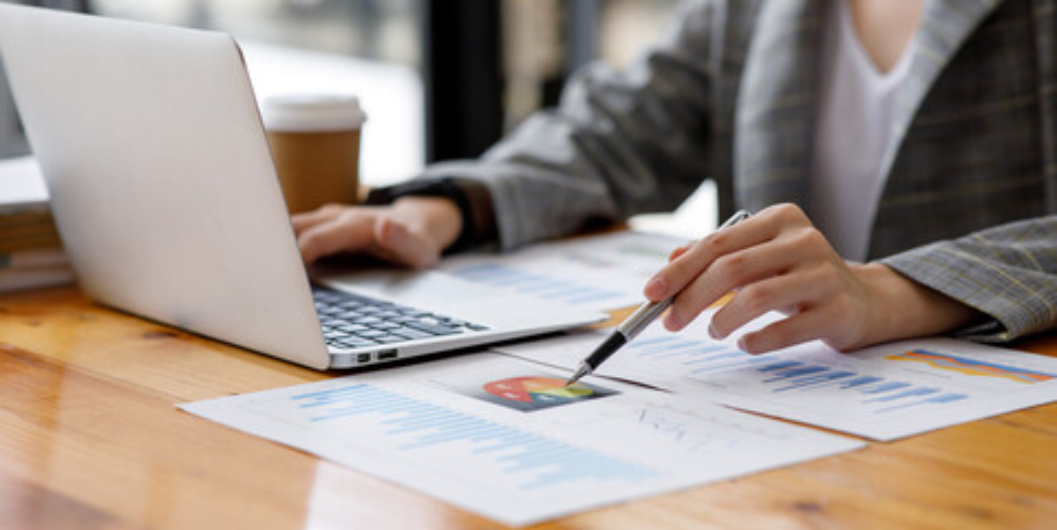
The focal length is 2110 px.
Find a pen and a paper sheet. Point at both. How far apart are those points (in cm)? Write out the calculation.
Pen: pixel (634, 323), depth ~ 123.0 cm
Paper sheet: pixel (519, 433), depth ~ 111.7 cm
Difference in the image plane ~ 8.7 cm
Depth difference = 123.0 - 111.7 = 11.3 cm
Straight-line distance = sqrt(difference in the image plane**2 + depth difference**2) = sqrt(8.7**2 + 11.3**2) = 14.3 cm
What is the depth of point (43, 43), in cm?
133.4
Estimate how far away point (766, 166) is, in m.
1.785
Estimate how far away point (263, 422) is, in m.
1.140
